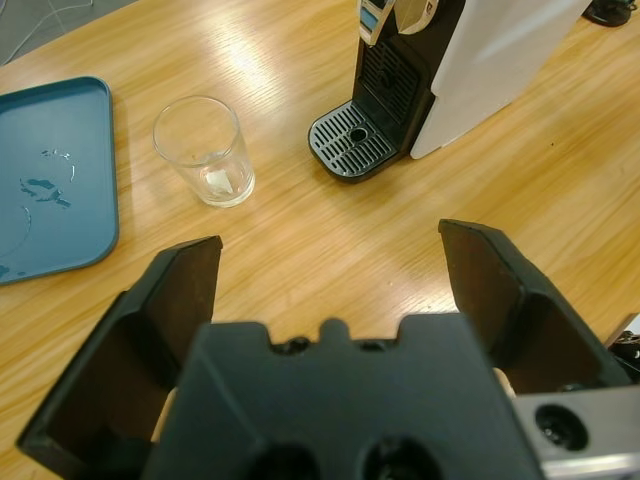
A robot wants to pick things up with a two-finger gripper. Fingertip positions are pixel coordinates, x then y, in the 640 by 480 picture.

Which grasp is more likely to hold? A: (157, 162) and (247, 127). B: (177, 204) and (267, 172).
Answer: A

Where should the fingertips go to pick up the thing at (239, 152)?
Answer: [[156, 164], [246, 124]]

